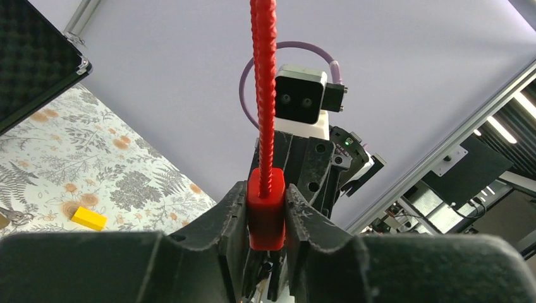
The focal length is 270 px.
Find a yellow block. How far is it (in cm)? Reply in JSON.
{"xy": [90, 219], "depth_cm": 46.3}
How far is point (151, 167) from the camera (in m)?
0.74
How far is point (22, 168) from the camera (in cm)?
46.0
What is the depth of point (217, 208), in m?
0.10
